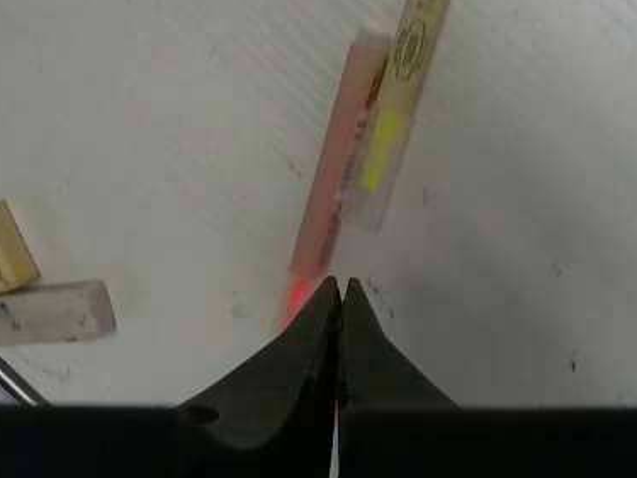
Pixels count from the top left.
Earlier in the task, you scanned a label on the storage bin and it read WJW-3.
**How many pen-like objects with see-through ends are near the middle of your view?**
There are two pen-like objects with see-through ends.

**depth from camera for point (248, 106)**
8.5 inches.

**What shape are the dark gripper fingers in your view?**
Triangular, tapering to points

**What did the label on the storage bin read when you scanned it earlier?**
The label on the storage bin read WJW-3.

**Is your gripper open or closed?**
The gripper is closed or very nearly closed, with its fingertips close together.

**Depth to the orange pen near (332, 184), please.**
8.2 inches.

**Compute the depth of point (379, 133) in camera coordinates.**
7.8 inches.

